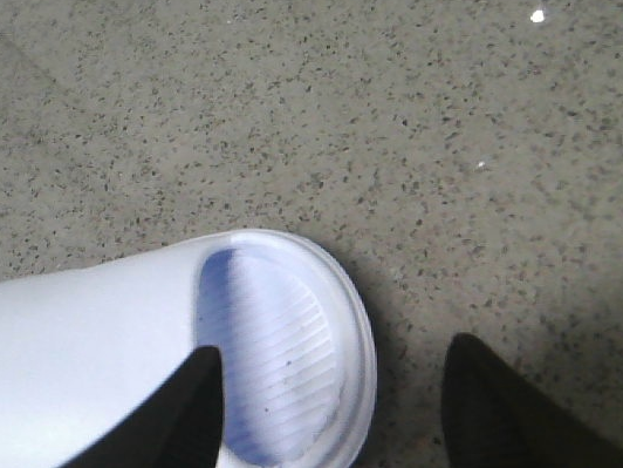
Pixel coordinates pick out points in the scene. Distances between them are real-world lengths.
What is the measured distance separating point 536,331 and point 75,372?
0.14 meters

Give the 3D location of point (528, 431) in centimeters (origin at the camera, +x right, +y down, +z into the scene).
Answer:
(3.0, 2.7, 7.8)

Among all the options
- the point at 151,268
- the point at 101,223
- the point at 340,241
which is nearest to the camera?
the point at 151,268

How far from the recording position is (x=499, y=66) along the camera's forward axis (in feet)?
0.73

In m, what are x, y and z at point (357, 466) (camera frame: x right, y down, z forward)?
(0.014, 0.072, 0.178)

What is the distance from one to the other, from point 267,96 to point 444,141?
9.2 cm

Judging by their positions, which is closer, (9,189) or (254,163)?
(254,163)

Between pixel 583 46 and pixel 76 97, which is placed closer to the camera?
pixel 583 46

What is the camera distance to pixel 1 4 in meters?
0.42

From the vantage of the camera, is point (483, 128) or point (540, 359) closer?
point (540, 359)

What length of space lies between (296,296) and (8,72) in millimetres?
286

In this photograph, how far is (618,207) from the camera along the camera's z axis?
17.9 cm

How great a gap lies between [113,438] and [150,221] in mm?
187

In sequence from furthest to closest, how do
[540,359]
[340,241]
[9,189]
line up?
[9,189] → [340,241] → [540,359]

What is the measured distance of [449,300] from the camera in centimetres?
18.9

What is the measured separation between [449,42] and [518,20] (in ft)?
0.09

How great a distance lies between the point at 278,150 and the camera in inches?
9.83

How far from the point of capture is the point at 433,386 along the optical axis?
0.587ft

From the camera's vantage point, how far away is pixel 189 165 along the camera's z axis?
0.27 m

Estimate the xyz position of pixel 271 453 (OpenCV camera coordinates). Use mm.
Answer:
(-11, 63, 167)

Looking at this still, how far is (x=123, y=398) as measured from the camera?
16.6 centimetres

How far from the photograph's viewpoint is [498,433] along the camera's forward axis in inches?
3.30
